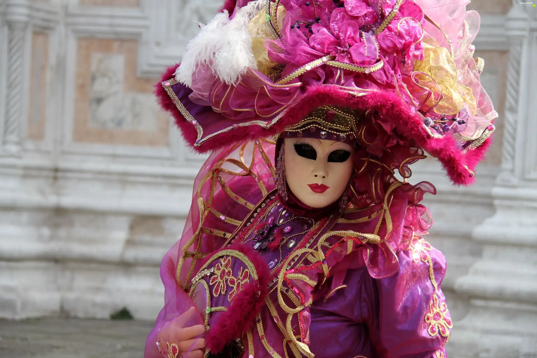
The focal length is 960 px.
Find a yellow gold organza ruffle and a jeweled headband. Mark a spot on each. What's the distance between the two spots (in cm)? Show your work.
Yellow gold organza ruffle: pixel (443, 79), depth ≈ 226.7 cm
Jeweled headband: pixel (326, 125), depth ≈ 230.2 cm
Offset in the image plane ≈ 29.5 cm
Depth offset = 230.2 - 226.7 = 3.5 cm
Total distance = √(offset in the image plane² + depth offset²) = √(29.5² + 3.5²) = 29.7 cm
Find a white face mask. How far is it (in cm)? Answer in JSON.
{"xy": [317, 169], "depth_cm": 234.7}
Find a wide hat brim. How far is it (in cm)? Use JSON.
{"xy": [383, 102], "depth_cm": 212.8}
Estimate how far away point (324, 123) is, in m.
2.300
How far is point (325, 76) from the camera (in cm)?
220.7
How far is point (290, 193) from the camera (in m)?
2.459
